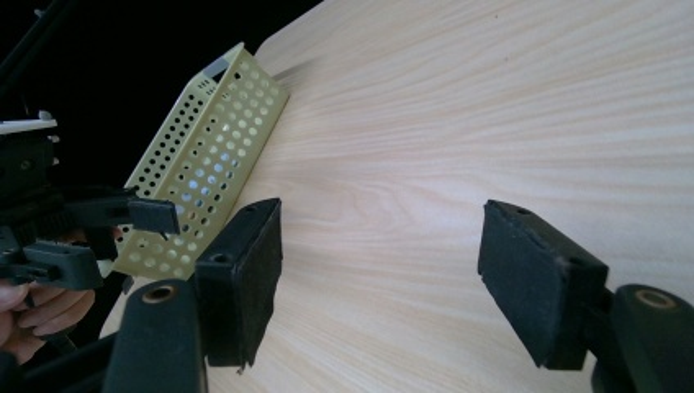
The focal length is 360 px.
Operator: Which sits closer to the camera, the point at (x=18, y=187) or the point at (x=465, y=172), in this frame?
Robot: point at (x=465, y=172)
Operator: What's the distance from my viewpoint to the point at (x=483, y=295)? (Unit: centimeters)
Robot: 16.4
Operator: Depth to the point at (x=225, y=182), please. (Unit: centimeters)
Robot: 40.9
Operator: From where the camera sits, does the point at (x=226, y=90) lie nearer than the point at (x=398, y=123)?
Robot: no
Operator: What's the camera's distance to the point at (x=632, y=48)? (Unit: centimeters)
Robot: 17.0
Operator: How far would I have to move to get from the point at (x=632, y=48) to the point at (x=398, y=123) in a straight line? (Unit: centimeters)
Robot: 14.2
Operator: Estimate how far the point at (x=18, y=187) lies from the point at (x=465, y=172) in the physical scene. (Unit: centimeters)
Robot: 29.9
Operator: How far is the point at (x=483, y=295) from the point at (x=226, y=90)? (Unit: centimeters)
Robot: 35.3
